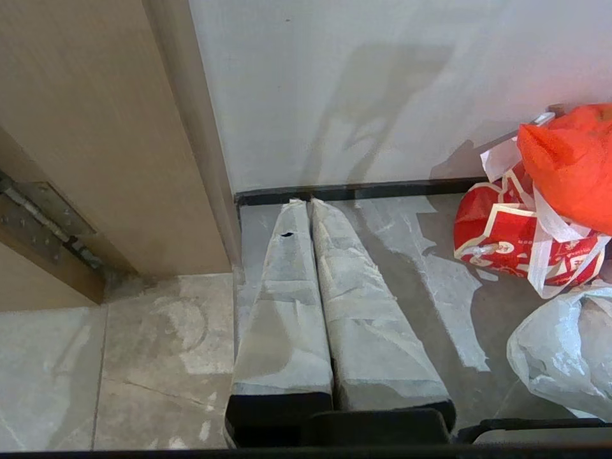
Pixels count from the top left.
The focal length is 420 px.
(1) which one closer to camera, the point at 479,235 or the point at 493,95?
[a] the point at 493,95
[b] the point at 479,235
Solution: a
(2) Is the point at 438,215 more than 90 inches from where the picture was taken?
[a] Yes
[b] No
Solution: b
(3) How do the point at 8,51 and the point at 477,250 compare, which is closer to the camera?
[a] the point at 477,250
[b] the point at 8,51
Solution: b
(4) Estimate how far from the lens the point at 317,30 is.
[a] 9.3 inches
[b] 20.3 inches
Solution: b
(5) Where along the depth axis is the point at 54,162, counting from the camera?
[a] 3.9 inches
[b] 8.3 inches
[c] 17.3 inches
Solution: c
